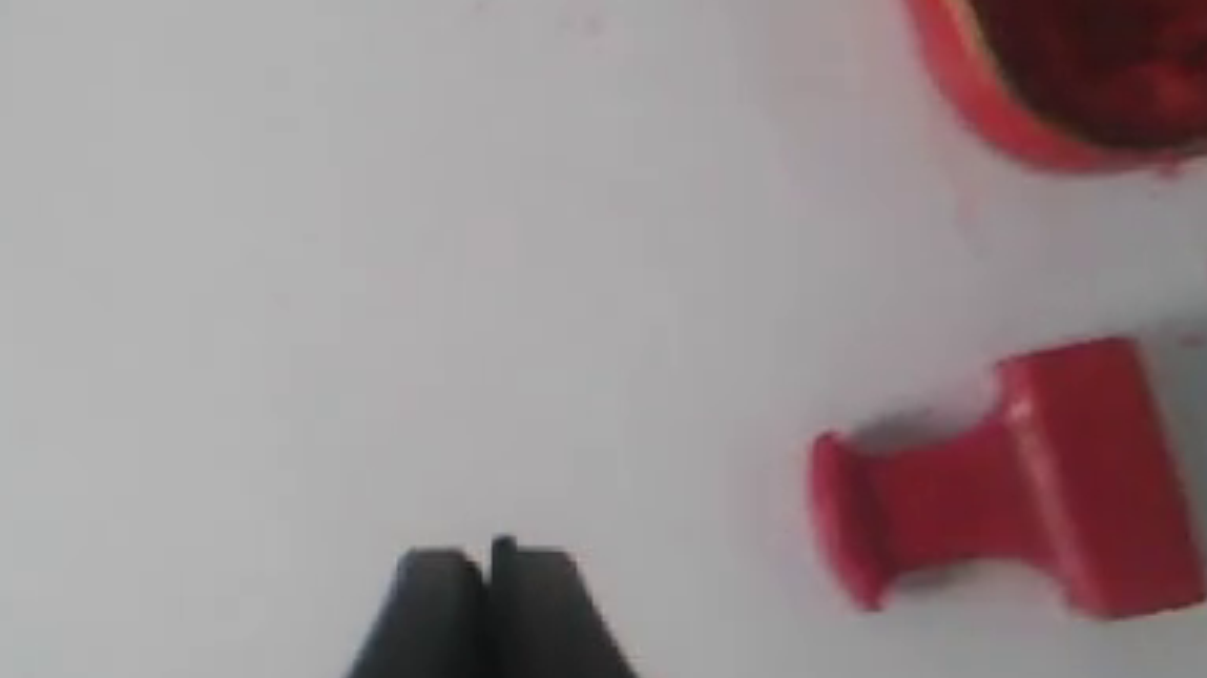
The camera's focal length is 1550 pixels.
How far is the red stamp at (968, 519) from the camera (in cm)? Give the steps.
Actual size ≈ 5.3 cm
Edge pixels: (826, 560), (1175, 460)
Size in pixels = √((1175 - 826)² + (560 - 460)²) = 363 px
Distance from the camera = focal length · actual size / size in pixels = 1550 · 5.3 / 363 = 22.6 cm
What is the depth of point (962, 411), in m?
0.255
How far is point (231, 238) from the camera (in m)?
0.256
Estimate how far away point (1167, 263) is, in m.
0.262
